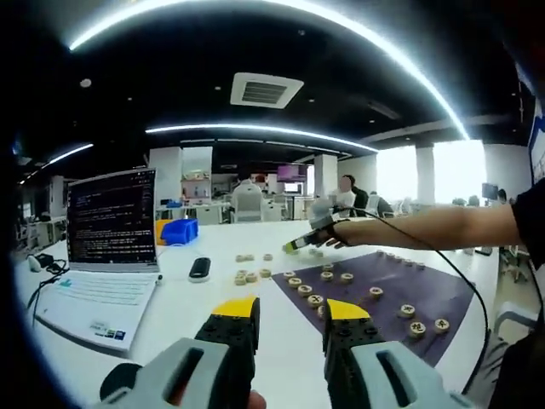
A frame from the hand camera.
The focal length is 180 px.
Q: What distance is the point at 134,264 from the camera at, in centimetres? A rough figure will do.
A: roughly 30 cm
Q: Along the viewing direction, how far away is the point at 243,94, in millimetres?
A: roughly 2145 mm
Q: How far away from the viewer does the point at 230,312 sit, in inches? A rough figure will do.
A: roughly 3 in
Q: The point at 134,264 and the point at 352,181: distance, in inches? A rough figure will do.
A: roughly 114 in
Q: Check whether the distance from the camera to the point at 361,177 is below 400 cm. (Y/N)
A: N
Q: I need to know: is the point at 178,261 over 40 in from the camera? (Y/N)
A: N
